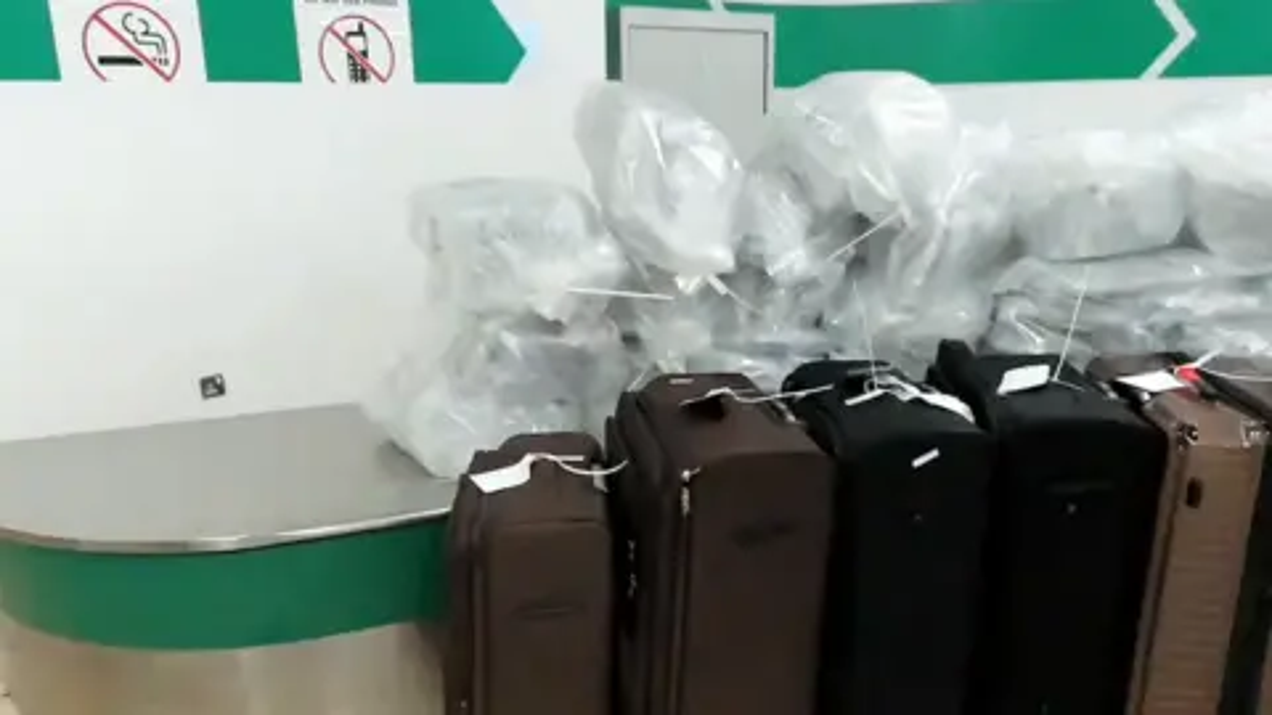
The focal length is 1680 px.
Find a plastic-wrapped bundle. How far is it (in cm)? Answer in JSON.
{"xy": [499, 387], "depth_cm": 337.6}
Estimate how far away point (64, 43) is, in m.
3.575
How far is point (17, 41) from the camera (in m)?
3.543
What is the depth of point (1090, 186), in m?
3.324
